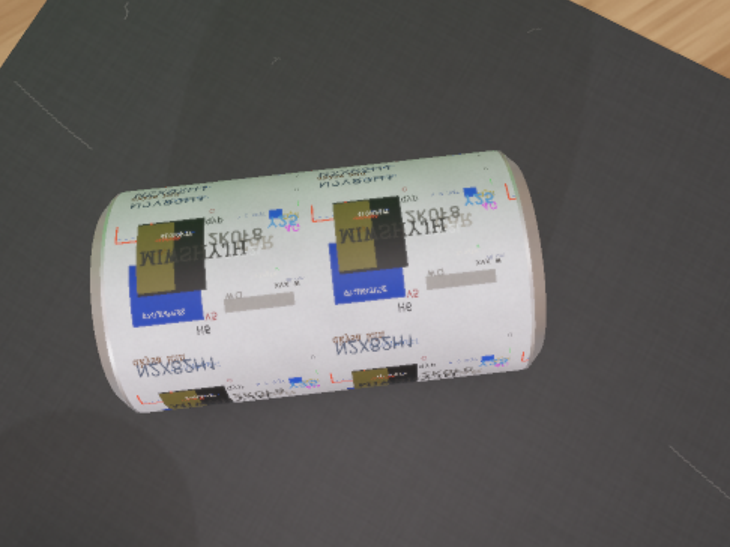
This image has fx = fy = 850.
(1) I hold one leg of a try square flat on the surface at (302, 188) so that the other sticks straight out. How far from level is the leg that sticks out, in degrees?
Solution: 44°
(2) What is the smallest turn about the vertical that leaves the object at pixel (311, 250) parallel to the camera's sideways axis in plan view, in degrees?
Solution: 6°
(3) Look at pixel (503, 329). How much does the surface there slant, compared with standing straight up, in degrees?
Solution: 47°
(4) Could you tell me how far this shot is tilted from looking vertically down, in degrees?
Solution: 8°
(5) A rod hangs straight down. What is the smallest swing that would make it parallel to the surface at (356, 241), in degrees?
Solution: 81°
